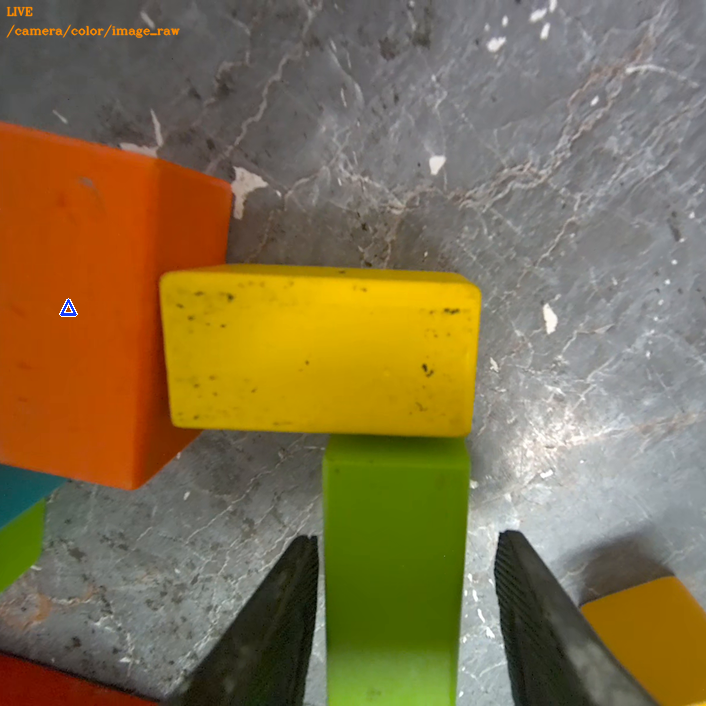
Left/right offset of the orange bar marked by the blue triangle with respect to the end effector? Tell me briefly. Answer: 2.3 inches to the left, more or less.
